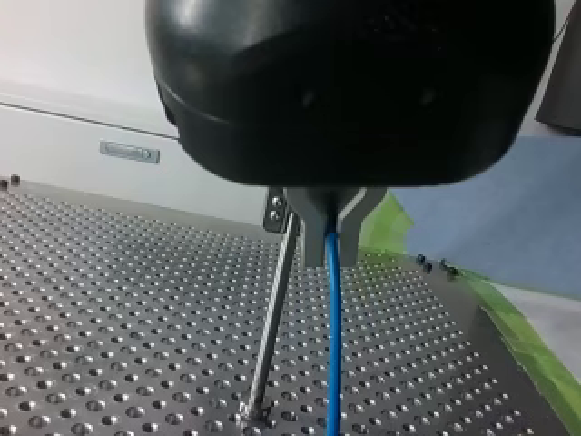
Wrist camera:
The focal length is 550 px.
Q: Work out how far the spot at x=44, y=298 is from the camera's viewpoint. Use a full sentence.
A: In this image, the depth of the spot at x=44, y=298 is roughly 38.6cm.
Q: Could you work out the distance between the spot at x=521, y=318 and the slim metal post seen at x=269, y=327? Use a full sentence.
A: The estimated distance from the slim metal post seen at x=269, y=327 to the spot at x=521, y=318 is 35.8cm.
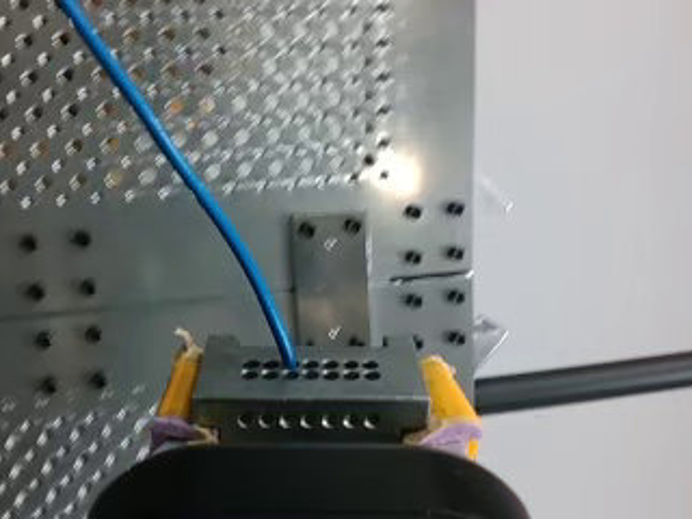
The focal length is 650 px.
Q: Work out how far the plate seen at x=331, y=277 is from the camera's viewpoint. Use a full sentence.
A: In this image, the depth of the plate seen at x=331, y=277 is roughly 43.3cm.
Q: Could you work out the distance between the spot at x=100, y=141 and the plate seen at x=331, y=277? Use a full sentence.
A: The estimated distance from the plate seen at x=331, y=277 to the spot at x=100, y=141 is 16.8cm.
